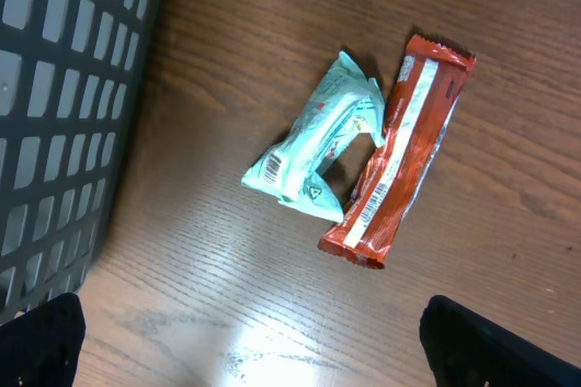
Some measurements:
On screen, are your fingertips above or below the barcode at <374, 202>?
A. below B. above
A
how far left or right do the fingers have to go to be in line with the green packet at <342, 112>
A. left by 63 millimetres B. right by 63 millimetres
B
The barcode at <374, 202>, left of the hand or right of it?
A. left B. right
B
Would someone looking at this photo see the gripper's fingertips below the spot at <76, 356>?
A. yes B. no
B
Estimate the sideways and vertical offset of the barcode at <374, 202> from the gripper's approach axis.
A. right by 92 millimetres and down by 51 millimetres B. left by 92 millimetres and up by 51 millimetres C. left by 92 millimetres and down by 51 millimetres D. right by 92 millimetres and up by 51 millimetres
A
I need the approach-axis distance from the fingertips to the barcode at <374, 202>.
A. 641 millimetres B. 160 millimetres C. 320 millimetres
B
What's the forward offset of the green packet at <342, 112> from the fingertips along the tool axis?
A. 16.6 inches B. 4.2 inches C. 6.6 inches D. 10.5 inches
C
